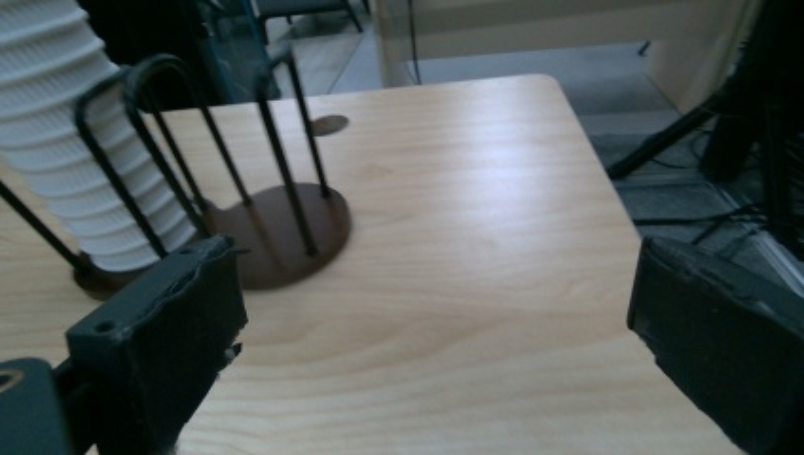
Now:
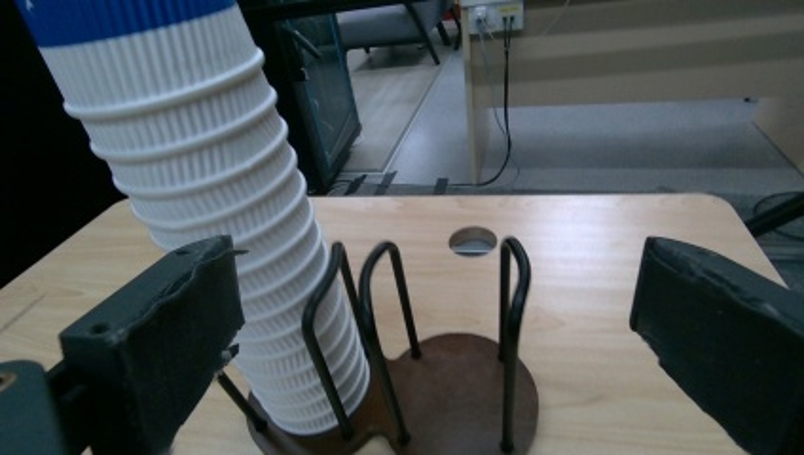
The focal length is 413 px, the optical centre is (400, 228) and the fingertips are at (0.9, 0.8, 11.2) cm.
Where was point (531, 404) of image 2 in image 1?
[341, 221]
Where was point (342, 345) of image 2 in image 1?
[154, 192]
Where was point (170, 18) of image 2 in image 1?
out of view
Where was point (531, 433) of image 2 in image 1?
[339, 243]
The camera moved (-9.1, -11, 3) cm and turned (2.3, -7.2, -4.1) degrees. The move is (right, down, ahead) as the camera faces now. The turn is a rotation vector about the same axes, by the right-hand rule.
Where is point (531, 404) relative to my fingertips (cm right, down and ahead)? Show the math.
In image 1: (341, 221)
Lens distortion: small
Without the rotation = (341, 221) rotated by (-2.3, 7.2, 4.1) degrees = (393, 235)
Shift in y = 235 − 404 = -169 px
Pixels from centre = 235 − 228 = 7 px
Depth = (focal length × move down − pixels from centre × move ahead) / shift = (413 × (-11) − 7 × 3) / (-169) = (-4543 − 21) / (-169) = -4564 / (-169) = 27.0 cm
Right of the camera ≈ 8.7 cm
Down from the camera ≈ 11.6 cm
From the fingertips = (right, down, depth) − fingertips = (8.7, 11.6, 27.0) − (0.9, 0.8, 11.2) = (7.8, 10.8, 15.8) cm
Between the fingers? no
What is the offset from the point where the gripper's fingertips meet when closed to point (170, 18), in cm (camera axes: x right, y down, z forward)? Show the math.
In image 1: out of view, so can't triangulate
Estimated depth ≈ 13.8 cm
Right of the camera = (x − centre x) × depth / focal length = (170 − 400) × 13.8 / 413 = -7.7 cm
Down from the camera = (y − centre y) × depth / focal length = (18 − 228) × 13.8 / 413 = -7.0 cm
From the fingertips = (right, down, depth) − fingertips = (-7.7, -7.0, 13.8) − (0.9, 0.8, 11.2) = (-8.6, -7.8, 2.6) cm
Between the fingers? no
